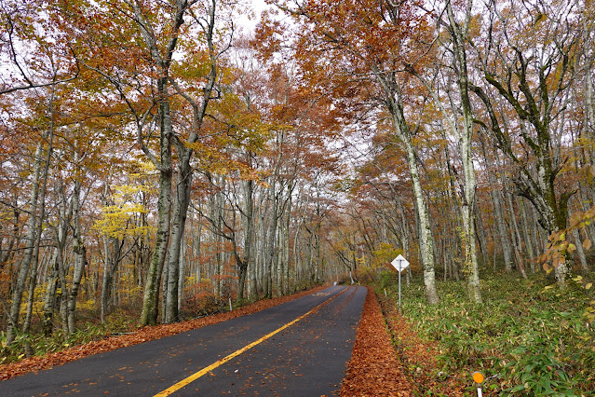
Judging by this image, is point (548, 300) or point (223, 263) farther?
point (223, 263)

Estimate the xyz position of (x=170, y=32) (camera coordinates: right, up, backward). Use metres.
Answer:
(-4.25, 5.58, -9.75)

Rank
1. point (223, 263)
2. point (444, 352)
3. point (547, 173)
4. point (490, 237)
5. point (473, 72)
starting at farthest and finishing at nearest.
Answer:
point (490, 237) > point (223, 263) > point (473, 72) > point (547, 173) > point (444, 352)

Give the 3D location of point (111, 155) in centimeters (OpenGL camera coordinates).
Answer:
(-814, 189, -1269)

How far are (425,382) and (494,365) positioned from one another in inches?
38.6

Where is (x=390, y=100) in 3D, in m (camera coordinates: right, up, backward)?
(3.67, 3.88, -11.45)

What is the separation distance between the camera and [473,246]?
362 inches

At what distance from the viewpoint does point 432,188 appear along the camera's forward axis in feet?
67.4

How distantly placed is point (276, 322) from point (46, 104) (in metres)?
9.89

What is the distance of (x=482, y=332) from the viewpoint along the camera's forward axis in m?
5.62

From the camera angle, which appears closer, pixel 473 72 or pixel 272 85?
pixel 473 72

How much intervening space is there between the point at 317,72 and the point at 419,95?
6.45 m

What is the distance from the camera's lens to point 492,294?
11.4m

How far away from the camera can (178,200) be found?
33.6 ft

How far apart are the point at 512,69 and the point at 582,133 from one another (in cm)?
596

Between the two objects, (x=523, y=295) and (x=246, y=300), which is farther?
(x=246, y=300)

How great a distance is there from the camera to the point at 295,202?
30.2m

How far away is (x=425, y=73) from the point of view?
1204 cm

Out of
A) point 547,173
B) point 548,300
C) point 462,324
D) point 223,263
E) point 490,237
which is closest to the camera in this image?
point 462,324

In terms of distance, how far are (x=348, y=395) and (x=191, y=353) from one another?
9.73ft

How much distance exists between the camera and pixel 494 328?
5812 millimetres

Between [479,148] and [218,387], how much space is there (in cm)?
2218

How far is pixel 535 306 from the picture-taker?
784cm
